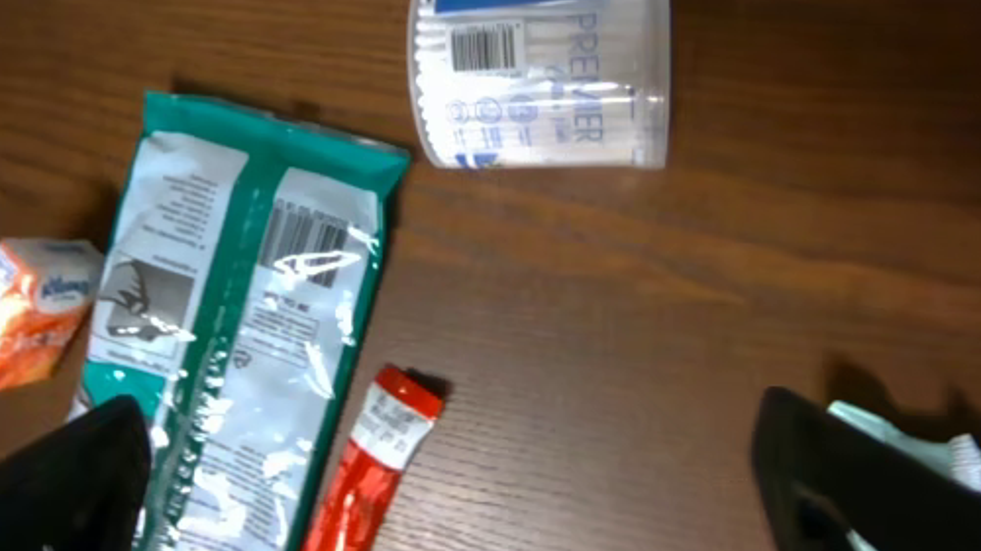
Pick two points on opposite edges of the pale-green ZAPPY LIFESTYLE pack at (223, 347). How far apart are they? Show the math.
Real size: about 12.3 cm
Endpoints: (94, 315), (349, 379)
Size in the image = sqrt((349 - 94)^2 + (379 - 315)^2) = 263 px
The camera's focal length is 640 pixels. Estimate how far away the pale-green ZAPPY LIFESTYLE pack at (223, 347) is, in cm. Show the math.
Depth = focal length * real size / size in the image = 640 * 12.3 / 263 = 29.9 cm
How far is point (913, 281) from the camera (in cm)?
23.2
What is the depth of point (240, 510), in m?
0.283
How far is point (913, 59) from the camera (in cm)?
23.7
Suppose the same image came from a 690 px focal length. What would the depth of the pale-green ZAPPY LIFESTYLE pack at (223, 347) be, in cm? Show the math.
Depth = focal length * real size / size in the image = 690 * 12.3 / 263 = 32.3 cm
